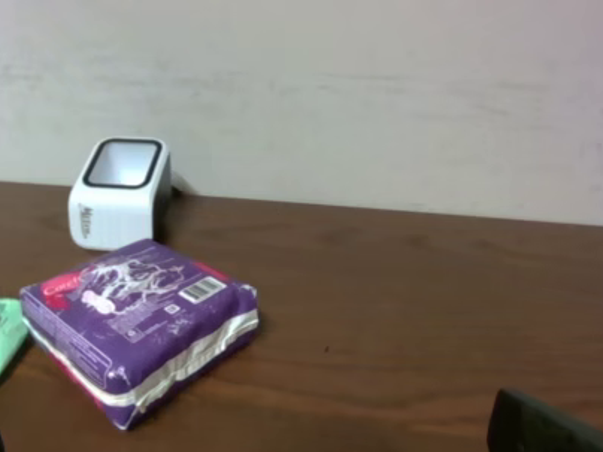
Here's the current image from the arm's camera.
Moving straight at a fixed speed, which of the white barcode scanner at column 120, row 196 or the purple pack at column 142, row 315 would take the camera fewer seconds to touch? the purple pack
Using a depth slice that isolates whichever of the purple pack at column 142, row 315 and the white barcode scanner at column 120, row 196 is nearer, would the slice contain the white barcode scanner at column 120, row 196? no
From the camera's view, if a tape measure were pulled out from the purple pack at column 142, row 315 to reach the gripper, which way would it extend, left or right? right
